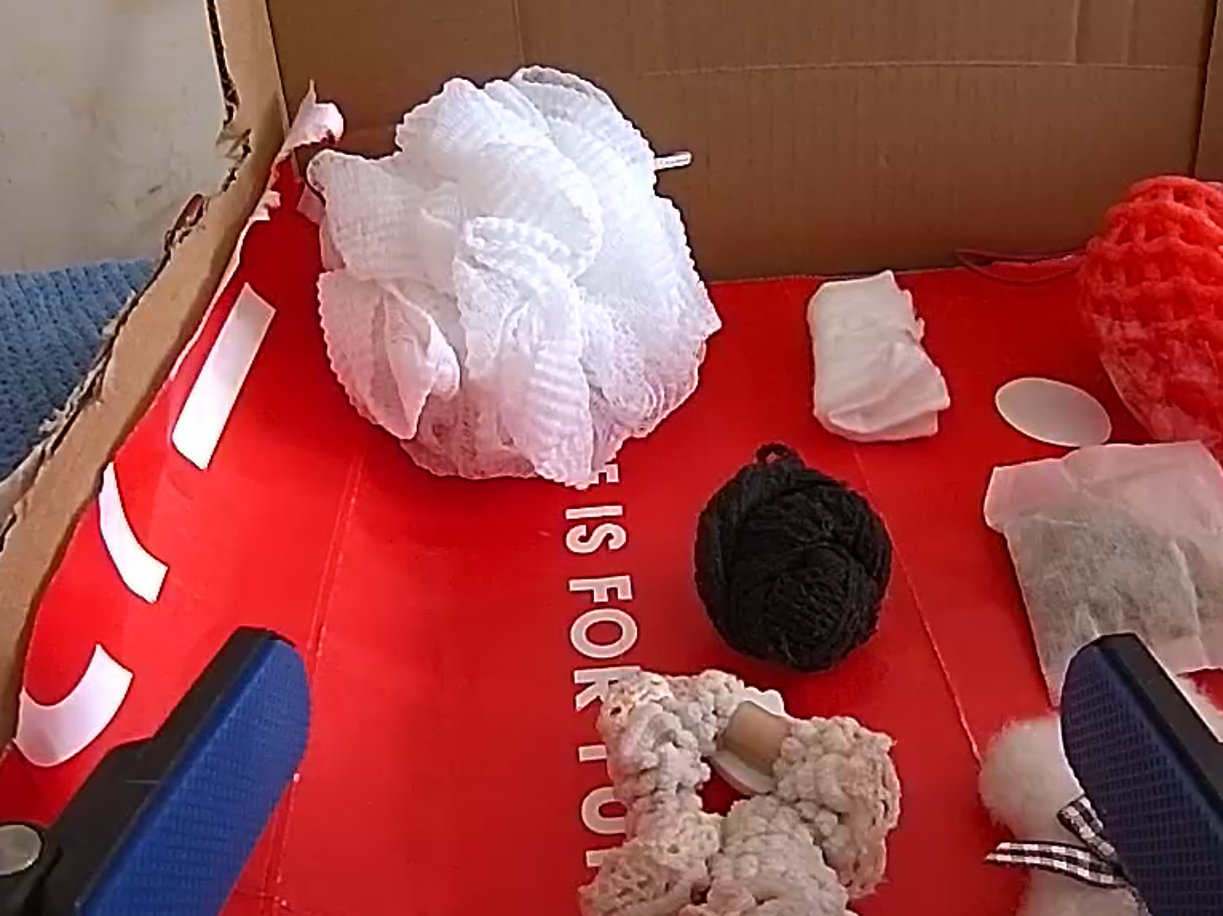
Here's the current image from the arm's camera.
1. Suppose the image were accidentally flipped top-to-bottom. On which side of centre would the cardboard box seen at column 914, row 39 then be, left or right?
right
2. Hit the cardboard box seen at column 914, row 39 from its left side, as seen in the image: would it move toward the picture's middle?
no
